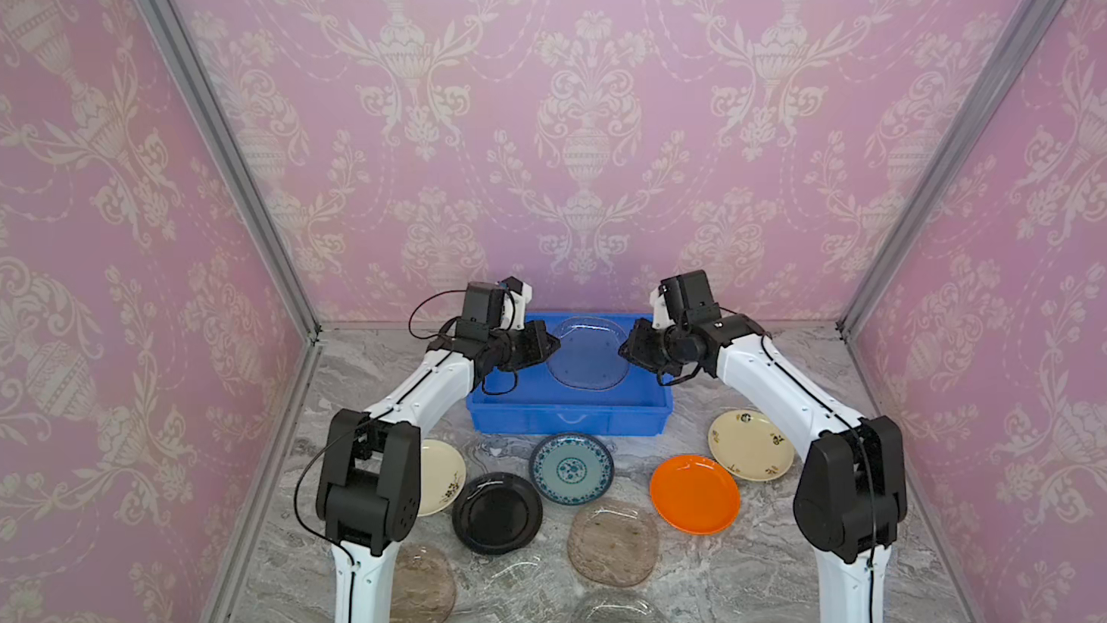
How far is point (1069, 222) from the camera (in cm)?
75.3
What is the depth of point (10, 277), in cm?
58.8
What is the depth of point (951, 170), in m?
0.94
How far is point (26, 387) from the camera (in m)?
0.61
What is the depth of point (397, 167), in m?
0.98
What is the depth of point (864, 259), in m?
1.14
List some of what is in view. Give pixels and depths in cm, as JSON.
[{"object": "orange plastic plate", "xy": [694, 494], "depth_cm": 96.1}, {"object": "blue floral patterned plate", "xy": [575, 469], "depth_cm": 100.6}, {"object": "clear glass plate", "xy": [524, 605], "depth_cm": 86.2}]
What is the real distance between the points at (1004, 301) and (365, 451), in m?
0.95
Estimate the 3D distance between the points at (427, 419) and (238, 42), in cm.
65.9
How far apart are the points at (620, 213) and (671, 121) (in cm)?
18.6
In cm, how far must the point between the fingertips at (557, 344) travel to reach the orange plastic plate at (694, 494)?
34.9
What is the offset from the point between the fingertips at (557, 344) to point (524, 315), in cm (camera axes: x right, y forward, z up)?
-5.5, -7.9, 4.2
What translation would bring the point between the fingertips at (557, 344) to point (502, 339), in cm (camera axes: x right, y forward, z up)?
-8.7, -12.6, 0.0
